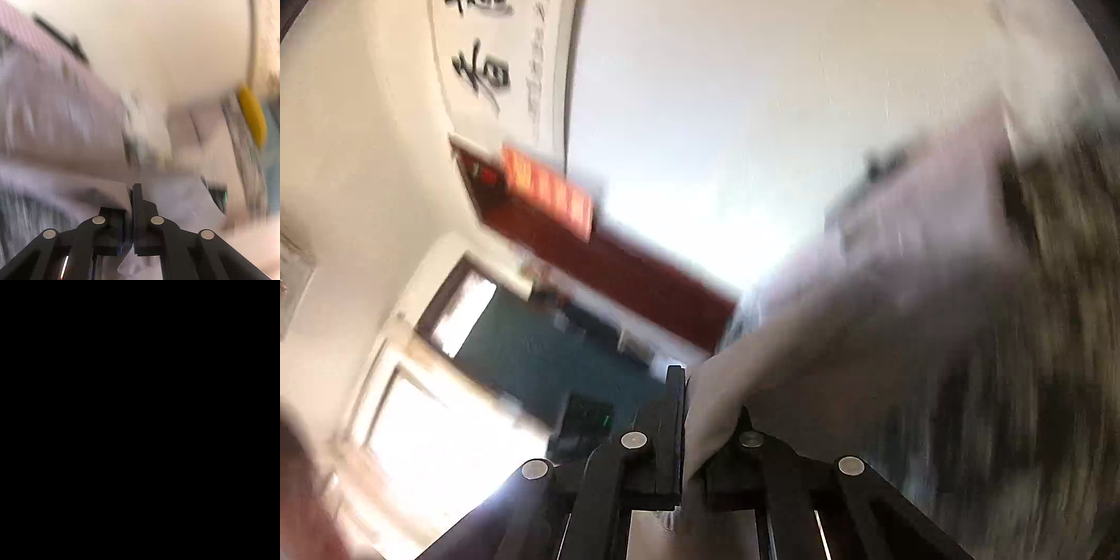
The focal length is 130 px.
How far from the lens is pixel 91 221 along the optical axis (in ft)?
0.230

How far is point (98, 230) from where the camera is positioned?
0.066 metres

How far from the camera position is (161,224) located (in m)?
0.073

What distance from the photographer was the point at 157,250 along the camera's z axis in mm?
61
